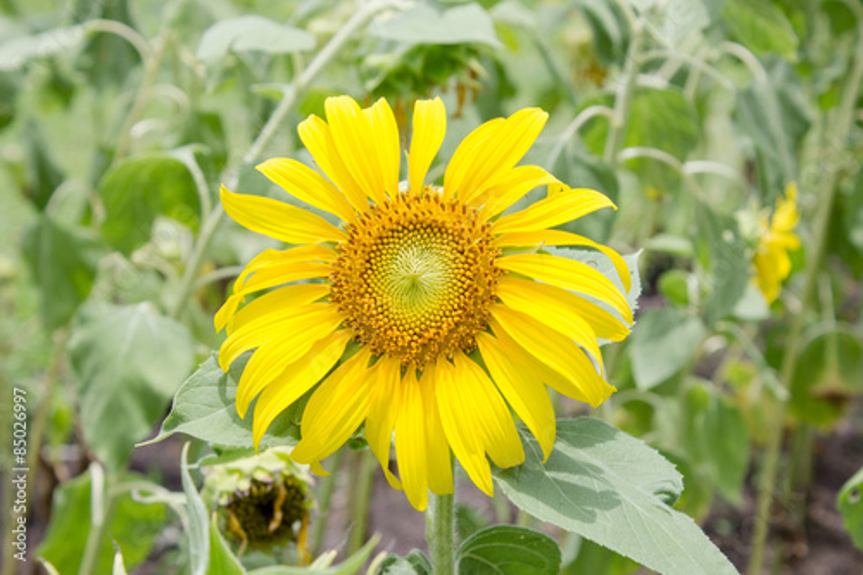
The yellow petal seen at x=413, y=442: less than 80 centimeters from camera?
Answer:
yes
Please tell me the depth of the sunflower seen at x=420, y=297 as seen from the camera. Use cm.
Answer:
57.2 centimeters
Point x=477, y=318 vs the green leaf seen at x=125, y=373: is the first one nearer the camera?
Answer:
yes
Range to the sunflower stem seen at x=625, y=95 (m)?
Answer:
0.883 meters
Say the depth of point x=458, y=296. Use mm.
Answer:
561 millimeters
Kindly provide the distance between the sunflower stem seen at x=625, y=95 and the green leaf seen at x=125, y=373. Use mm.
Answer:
360 millimeters
